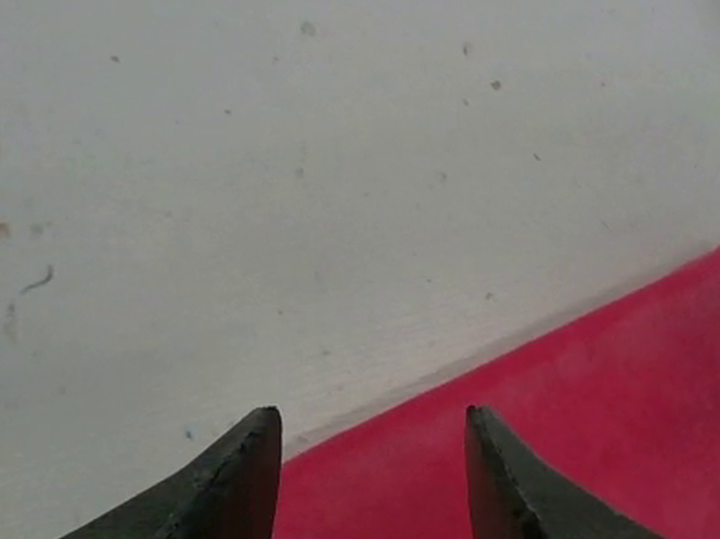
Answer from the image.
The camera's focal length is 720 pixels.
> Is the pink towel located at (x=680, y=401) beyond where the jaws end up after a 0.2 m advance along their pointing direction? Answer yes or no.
No
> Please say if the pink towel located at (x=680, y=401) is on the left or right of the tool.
right
